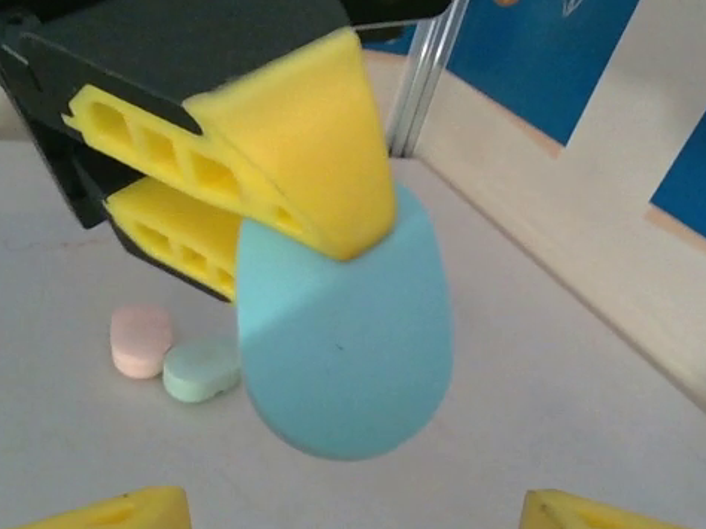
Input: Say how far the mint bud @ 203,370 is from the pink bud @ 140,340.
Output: I get 4.8 cm.
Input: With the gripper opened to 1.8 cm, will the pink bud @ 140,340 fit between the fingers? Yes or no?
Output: no
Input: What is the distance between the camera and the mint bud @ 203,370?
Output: Roughly 39.1 cm.
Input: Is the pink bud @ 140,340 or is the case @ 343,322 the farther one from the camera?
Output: It would be the pink bud.
